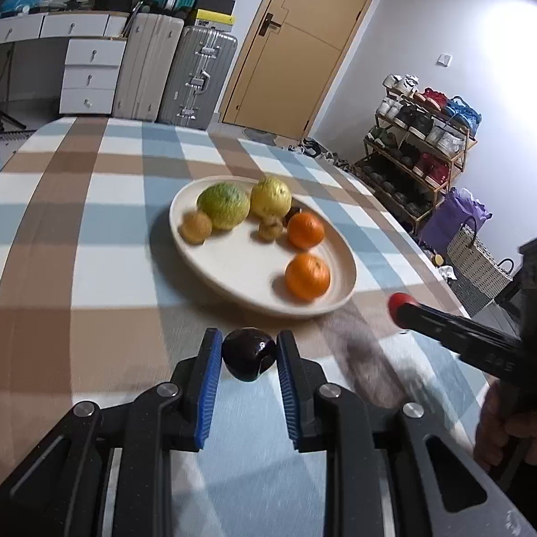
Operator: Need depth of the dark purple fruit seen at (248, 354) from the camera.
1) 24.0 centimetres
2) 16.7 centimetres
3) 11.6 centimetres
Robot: 3)
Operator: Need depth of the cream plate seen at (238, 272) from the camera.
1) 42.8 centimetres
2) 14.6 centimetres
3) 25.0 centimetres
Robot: 3)
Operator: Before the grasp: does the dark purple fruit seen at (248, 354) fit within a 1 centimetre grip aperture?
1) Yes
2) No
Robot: 2)
